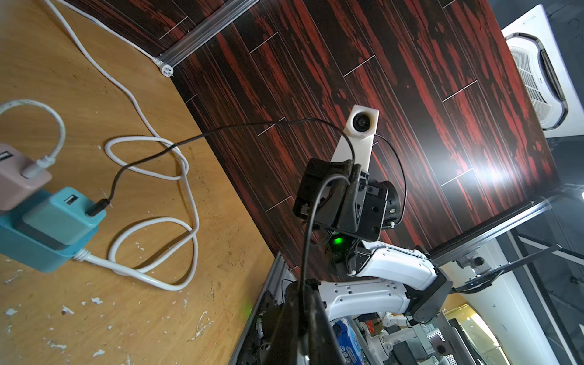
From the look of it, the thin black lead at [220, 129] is 71.2 centimeters from the camera.
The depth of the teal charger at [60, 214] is 17.9 centimeters.
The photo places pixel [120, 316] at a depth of 24.1 centimeters.
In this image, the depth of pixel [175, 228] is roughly 37.7 centimeters.
